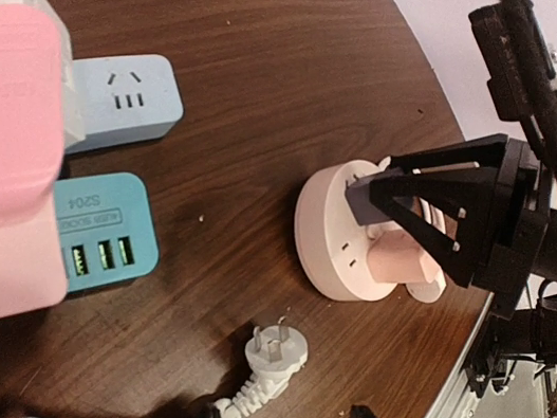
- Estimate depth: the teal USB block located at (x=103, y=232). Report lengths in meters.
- Somewhere near 0.144 m.
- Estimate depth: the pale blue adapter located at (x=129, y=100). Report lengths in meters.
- Somewhere near 0.168 m.
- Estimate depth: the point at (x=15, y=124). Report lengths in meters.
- Somewhere near 0.066 m.
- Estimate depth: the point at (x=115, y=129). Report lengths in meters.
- Somewhere near 0.161 m.
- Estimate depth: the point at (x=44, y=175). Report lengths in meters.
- Somewhere near 0.069 m.
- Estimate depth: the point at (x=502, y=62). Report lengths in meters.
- Somewhere near 0.119 m.
